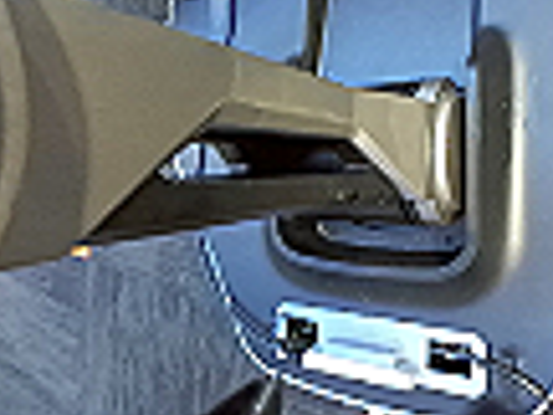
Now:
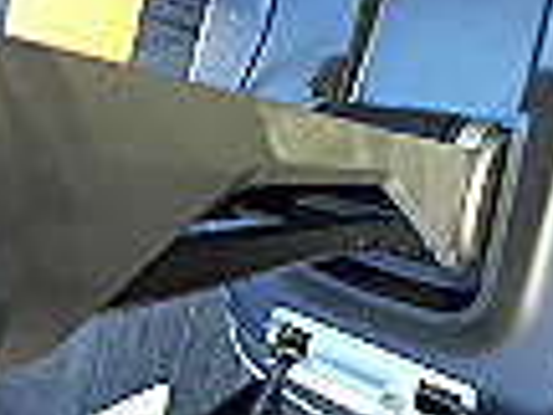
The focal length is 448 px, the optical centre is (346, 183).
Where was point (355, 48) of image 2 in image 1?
[311, 43]
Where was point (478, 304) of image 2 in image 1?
[467, 252]
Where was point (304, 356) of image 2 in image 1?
[314, 343]
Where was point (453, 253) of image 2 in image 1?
[432, 202]
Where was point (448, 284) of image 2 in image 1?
[437, 247]
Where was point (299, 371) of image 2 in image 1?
[313, 357]
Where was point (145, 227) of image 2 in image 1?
[134, 147]
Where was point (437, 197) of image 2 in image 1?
[405, 146]
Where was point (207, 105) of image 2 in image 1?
[171, 43]
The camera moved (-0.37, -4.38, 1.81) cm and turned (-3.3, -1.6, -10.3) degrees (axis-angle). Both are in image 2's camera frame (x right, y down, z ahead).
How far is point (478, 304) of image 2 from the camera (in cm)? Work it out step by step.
Same point in image 1: (467, 252)
Lens distortion: small
Corrected for the turn = (467, 252) rotated by (3.3, 1.6, 10.3) degrees = (467, 248)
Disparity in y = 248 - 304 = -56 px
Pixels from centre = 248 - 183 = 65 px
Depth = (focal length * move down - pixels from centre * move ahead) / disparity = (448 * (-4.38) - 65 * 1.81) / (-56) = (-1962.24 - 117.65) / (-56) = -2079.89 / (-56) = 37.1 cm
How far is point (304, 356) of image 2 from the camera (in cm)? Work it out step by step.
Same point in image 1: (314, 343)
Lens distortion: small
Corrected for the turn = (314, 343) rotated by (3.3, 1.6, 10.3) degrees = (302, 307)
Disparity in y = 307 - 356 = -49 px
Pixels from centre = 307 - 183 = 124 px
Depth = (focal length * move down - pixels from centre * move ahead) / disparity = (448 * (-4.38) - 124 * 1.81) / (-49) = (-1962.24 - 224.44) / (-49) = -2186.68 / (-49) = 44.6 cm
